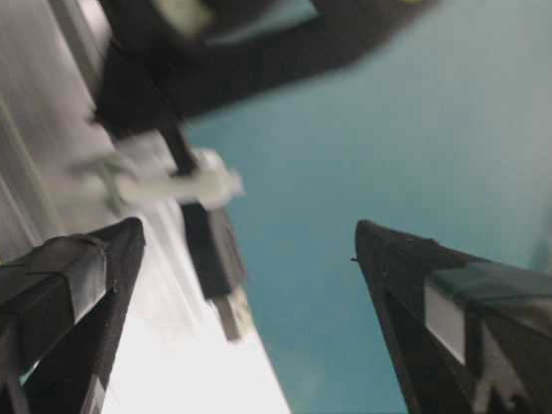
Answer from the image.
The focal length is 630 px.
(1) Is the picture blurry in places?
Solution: Yes, it is.
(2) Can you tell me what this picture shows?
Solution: It shows a blurry close-up of dark gripper fingers near a black object with a lighter tip, over a white and blue-green background.
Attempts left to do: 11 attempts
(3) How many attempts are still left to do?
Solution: There are 11 attempts left to do.
(4) Give me the range from the camera to the spot at <263, 401>. Answer in m. Digits only.
Solution: 0.20
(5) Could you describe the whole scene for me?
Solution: Two dark gripper fingers with grey pads reach in from the lower corners of a blurry view. Between them is a slim black piece with a lighter end, and a bulky dark shape fills part of the top. Behind everything, the left side is mostly whitish and the right side is a plain blue-green.
